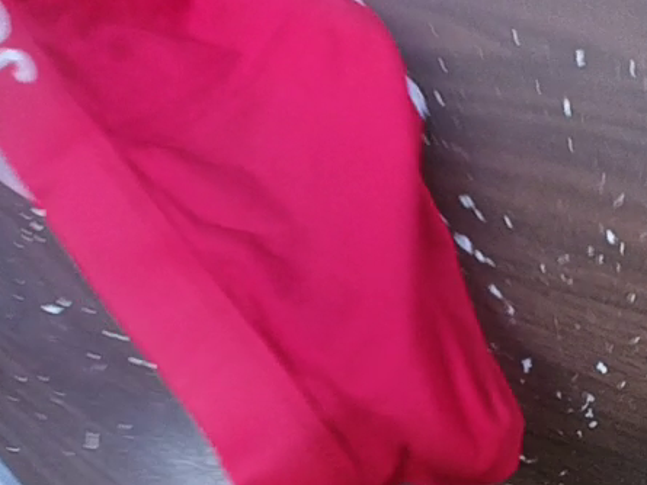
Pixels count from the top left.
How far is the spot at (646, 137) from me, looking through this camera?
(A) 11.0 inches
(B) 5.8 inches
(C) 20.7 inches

(B)

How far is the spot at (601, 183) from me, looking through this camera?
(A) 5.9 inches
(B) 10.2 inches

(A)

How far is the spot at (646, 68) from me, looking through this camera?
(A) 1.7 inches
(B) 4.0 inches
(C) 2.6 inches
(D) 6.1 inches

(D)

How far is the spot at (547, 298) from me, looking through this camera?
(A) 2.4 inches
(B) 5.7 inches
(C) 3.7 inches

(B)

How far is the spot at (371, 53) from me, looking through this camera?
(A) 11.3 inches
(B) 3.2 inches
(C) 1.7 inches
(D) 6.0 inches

(D)

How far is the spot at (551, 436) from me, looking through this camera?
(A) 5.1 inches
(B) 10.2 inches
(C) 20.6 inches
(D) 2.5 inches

(A)

